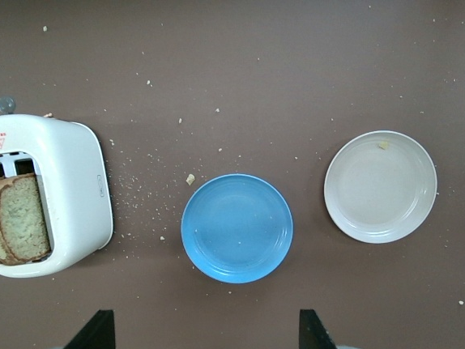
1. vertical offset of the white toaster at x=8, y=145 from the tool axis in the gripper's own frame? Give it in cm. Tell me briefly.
Move the gripper 10.9 centimetres up.
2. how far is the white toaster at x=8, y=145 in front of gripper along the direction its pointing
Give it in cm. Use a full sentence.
Projected onto the approach axis, the distance from the fingertips to the white toaster at x=8, y=145 comes to 25.0 centimetres.
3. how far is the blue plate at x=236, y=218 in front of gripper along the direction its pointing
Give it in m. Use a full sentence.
Counting only the direction the gripper points, the blue plate at x=236, y=218 is ahead of the jaw tips by 0.405 metres.
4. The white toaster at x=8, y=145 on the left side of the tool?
Yes
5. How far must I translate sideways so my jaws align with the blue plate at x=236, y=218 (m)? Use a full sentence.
For the fingers to line up with the blue plate at x=236, y=218, the hand should shift 0.026 metres to the right.
